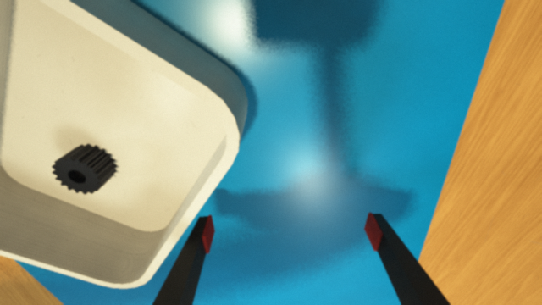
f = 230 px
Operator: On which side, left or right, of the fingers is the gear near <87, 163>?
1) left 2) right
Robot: 1
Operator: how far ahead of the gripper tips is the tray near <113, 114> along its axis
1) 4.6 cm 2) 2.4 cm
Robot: 2
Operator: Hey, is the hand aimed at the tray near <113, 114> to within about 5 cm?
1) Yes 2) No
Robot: 2
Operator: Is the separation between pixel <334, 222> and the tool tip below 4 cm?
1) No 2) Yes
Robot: 1
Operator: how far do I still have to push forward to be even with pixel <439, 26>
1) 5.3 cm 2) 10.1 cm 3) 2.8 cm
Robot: 3
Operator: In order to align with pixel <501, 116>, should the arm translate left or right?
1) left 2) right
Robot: 2
